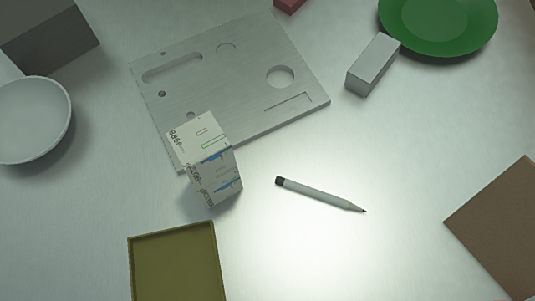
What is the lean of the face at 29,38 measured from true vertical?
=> 0 deg
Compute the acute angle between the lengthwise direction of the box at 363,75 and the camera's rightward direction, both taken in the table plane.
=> 53 deg
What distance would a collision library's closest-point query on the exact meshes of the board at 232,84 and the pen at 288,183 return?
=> 2.2 inches
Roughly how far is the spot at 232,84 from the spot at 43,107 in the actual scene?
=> 9.8 inches
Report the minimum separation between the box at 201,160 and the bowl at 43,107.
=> 6.2 inches
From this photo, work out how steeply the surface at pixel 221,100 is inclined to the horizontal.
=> 0 deg
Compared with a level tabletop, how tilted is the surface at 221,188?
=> 90 deg
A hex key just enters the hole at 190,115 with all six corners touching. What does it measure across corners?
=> 0.4 inches
